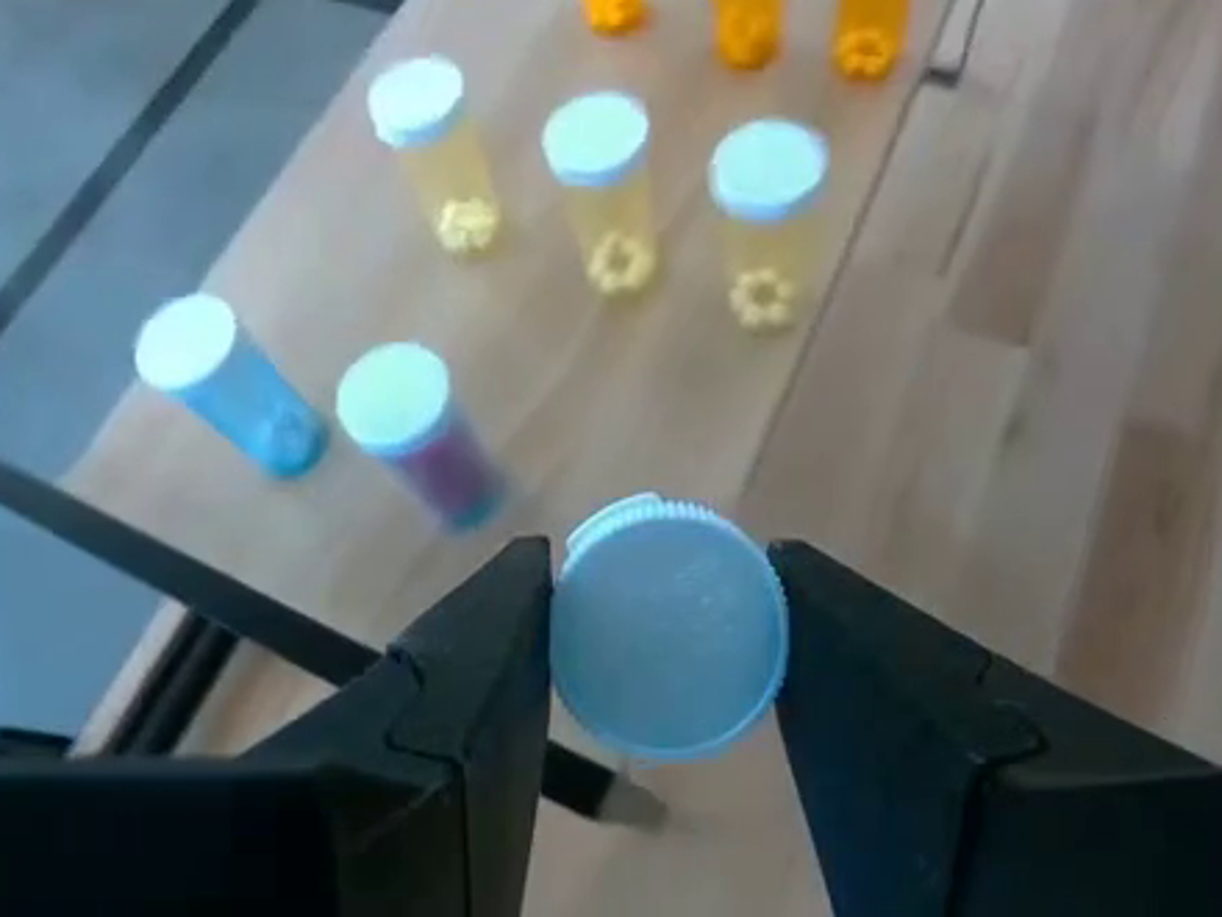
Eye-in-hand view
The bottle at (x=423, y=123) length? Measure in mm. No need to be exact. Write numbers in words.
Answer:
sixty-two millimetres
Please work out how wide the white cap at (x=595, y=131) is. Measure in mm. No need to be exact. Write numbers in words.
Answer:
twenty-six millimetres
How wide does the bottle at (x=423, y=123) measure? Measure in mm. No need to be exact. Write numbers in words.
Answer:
twenty-two millimetres
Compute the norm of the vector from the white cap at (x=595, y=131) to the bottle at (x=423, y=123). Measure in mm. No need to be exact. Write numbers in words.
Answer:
forty-seven millimetres
